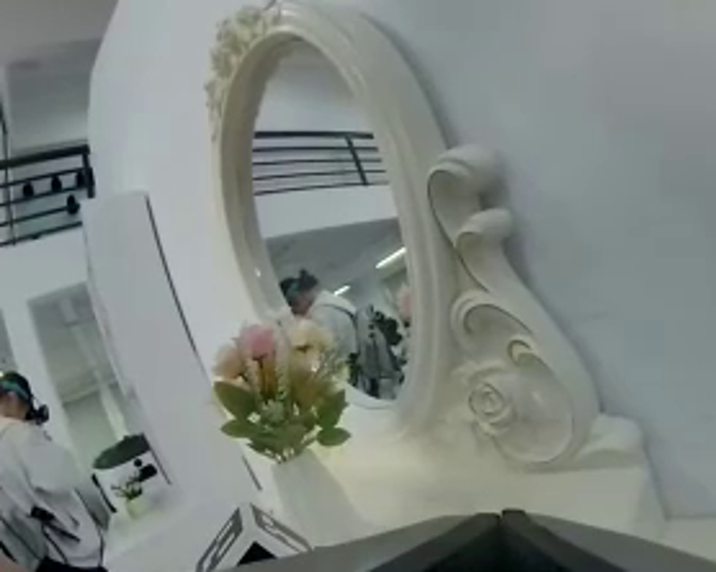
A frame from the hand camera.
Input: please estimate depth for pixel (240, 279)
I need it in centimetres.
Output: ~77.3 cm
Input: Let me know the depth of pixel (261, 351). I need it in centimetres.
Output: ~39.0 cm
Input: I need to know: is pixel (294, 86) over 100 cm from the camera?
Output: no
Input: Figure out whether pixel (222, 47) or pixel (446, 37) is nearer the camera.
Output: pixel (446, 37)
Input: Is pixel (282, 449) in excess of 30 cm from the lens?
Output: yes
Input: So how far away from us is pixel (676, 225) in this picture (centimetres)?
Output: ~22.9 cm
